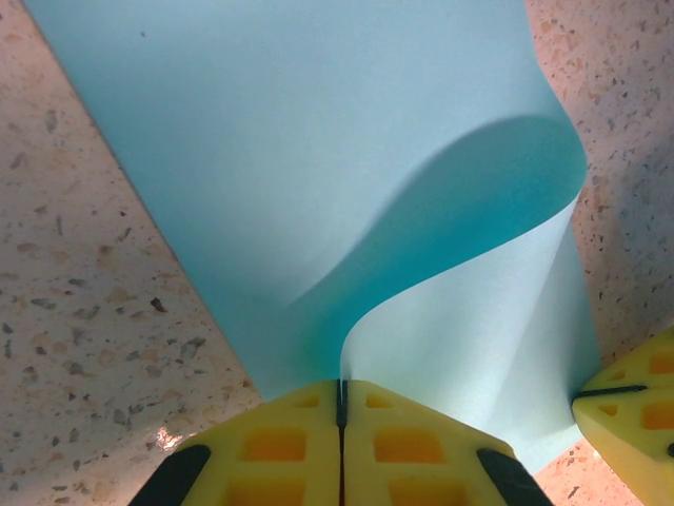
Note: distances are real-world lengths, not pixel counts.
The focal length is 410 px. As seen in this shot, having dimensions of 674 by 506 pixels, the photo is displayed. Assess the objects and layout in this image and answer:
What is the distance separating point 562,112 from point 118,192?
111mm

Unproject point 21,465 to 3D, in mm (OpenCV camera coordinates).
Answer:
(-64, 43, 83)

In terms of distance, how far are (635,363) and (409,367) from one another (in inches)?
3.03

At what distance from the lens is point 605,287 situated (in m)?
0.130

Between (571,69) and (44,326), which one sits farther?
(571,69)

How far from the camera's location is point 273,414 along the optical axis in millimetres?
73

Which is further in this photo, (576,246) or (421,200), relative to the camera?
(576,246)

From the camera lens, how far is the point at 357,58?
0.288 feet

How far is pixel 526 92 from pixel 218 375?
0.337 feet

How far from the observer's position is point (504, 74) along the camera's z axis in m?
0.101

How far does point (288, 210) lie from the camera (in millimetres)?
90

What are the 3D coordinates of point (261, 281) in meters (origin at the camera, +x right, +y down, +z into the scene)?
(-0.017, 0.007, 0.091)

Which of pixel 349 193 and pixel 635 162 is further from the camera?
pixel 635 162

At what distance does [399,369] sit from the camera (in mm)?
109

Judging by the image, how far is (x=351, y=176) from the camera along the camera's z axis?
9.3 cm

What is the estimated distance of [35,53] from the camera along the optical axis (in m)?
0.069

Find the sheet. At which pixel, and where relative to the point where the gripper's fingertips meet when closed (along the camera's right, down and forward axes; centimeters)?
[316, 158], offset (-0.6, -5.5, -0.3)

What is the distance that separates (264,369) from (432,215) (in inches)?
2.18
